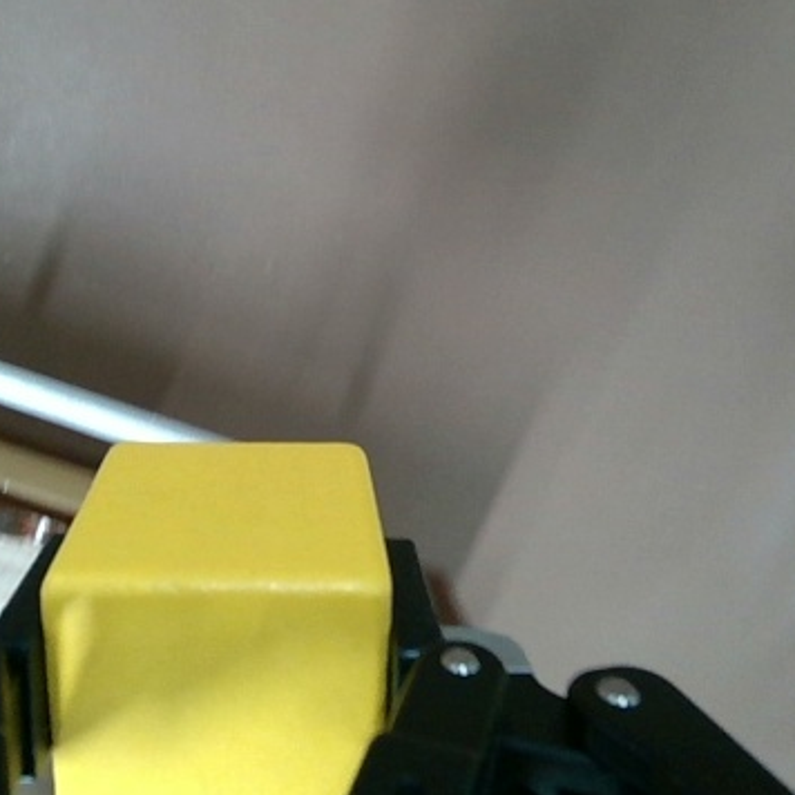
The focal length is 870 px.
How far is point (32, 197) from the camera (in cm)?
42.8
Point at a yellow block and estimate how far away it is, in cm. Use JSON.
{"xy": [215, 597], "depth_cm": 13.1}
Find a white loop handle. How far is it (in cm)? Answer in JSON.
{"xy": [81, 412], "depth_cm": 29.9}
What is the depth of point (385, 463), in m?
0.47
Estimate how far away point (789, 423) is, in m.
0.48
